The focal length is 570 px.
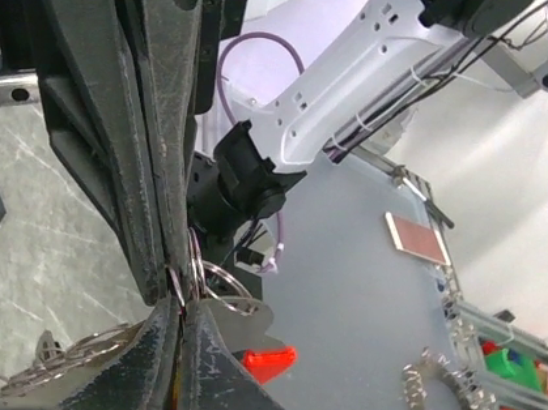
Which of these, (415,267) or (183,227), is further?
(415,267)

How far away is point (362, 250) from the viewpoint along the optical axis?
86.7 centimetres

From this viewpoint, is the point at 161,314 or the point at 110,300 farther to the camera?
the point at 110,300

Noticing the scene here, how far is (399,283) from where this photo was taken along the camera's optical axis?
2.900 feet

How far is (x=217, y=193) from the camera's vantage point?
0.61 metres

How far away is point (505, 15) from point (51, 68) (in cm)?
37.2

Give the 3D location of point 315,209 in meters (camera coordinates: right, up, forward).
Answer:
(0.059, -0.008, 0.844)

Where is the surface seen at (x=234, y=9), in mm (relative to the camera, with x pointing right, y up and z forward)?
(-21, 101, 301)

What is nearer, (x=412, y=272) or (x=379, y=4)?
(x=379, y=4)

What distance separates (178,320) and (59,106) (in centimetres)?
8.9

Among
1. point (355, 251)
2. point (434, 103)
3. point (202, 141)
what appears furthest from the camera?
point (434, 103)

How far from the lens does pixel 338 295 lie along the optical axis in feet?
2.50

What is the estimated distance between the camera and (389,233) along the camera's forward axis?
0.95 m

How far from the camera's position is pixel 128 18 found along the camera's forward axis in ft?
0.47

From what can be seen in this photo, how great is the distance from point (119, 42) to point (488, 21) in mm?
366

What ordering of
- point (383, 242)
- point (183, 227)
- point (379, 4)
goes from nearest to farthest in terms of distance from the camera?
1. point (183, 227)
2. point (379, 4)
3. point (383, 242)

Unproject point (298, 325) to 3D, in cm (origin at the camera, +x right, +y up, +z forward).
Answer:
(2.9, -14.6, 67.8)

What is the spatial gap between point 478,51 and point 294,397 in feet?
1.91

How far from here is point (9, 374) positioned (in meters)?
0.42

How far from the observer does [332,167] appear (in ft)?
3.10

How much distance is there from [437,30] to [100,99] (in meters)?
0.37

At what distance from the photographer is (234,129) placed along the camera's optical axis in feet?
1.88

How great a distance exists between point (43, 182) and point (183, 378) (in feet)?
1.67
